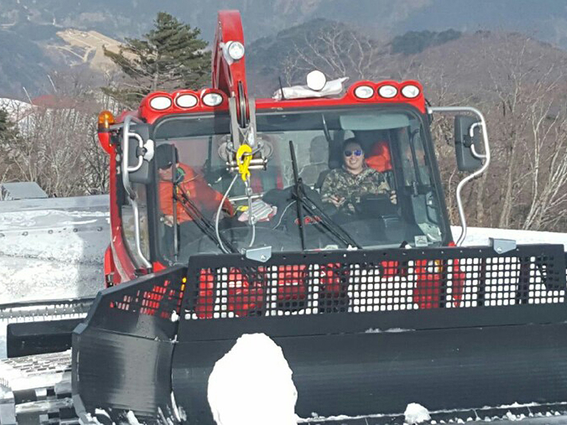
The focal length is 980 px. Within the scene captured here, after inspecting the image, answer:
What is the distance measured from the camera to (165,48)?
33.6 m

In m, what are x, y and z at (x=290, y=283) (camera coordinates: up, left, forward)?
(-0.30, -0.03, 4.07)

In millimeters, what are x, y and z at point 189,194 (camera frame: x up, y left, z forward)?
(89, 471, 4910)

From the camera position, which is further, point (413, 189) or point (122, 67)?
point (122, 67)

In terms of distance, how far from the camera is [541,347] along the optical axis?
14.1 feet

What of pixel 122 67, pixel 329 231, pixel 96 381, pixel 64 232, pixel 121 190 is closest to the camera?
pixel 96 381

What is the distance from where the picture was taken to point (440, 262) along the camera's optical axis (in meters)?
4.29

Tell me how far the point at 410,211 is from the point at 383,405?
4.26 ft

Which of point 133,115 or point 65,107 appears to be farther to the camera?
point 65,107

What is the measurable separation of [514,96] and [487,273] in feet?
79.7

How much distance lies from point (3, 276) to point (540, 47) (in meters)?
29.8

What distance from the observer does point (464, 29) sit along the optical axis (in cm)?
5823

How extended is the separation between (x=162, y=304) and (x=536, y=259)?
5.39ft

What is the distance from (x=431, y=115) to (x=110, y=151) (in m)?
2.00

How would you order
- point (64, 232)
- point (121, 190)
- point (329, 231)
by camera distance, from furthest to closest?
point (64, 232)
point (121, 190)
point (329, 231)

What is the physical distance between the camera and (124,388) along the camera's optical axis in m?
3.86

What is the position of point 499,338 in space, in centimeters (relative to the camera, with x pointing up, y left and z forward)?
(-55, -95, 428)

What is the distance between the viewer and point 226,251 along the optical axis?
4711 mm

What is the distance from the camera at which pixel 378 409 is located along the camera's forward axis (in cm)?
410

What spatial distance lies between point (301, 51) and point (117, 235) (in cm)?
2478

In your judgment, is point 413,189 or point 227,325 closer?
point 227,325

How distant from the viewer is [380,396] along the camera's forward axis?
413cm

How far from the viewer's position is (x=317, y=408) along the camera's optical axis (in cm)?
407
